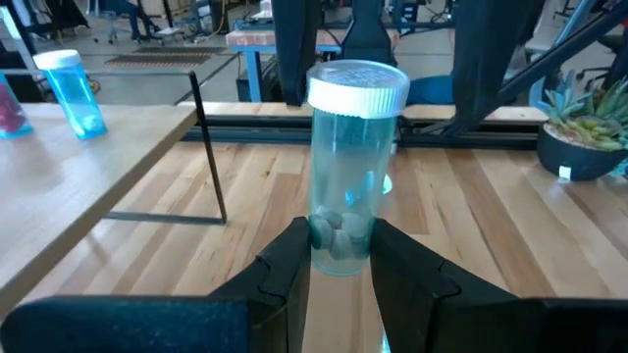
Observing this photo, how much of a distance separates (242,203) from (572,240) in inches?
14.85

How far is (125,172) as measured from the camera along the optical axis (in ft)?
0.683

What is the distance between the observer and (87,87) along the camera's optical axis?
240mm

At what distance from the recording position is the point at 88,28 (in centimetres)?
513.2

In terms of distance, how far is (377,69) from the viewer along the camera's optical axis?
3.38 inches

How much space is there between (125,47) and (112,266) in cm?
572.2

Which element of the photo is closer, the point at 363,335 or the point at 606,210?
the point at 363,335

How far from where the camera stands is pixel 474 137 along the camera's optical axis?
19.63 inches

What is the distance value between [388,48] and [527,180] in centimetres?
26.2

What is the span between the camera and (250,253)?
0.336 metres

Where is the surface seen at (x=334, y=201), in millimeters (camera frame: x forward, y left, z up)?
(92, -5, -6)

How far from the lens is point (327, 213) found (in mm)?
94

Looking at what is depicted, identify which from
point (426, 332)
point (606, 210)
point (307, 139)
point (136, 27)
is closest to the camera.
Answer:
point (426, 332)

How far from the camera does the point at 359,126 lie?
80 mm

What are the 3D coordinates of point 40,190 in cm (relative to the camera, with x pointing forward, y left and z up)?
(19.2, 16.8, -0.7)

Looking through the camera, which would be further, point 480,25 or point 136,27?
point 136,27

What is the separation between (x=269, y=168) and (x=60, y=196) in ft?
0.992
